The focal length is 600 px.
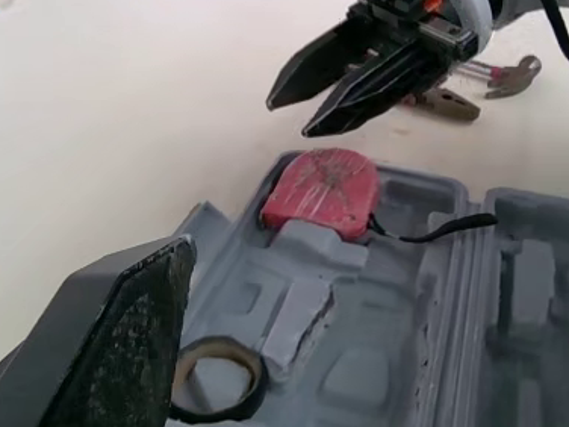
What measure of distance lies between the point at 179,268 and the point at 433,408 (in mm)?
157

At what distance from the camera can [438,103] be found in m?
0.439

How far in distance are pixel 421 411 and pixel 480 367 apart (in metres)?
0.031

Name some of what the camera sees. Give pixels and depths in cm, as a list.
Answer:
- red tape measure [321, 187]: 33.6 cm

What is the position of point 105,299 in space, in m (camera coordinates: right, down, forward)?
(-0.021, 0.010, 0.073)

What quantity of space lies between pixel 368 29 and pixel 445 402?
20.4 cm

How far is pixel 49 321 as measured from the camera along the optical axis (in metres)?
0.071

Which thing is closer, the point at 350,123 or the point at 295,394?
the point at 295,394

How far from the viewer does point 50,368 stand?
0.064 m

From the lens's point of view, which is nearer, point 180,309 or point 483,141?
point 180,309

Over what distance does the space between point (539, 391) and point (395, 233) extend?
0.365ft

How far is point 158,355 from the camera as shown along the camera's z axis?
0.282ft

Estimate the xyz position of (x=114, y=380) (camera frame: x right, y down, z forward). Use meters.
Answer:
(-0.019, 0.019, 0.072)

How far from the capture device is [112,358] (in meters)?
0.072

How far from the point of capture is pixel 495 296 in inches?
10.60

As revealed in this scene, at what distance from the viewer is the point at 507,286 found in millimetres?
279

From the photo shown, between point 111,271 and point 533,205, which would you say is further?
point 533,205

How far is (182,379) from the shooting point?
246 mm
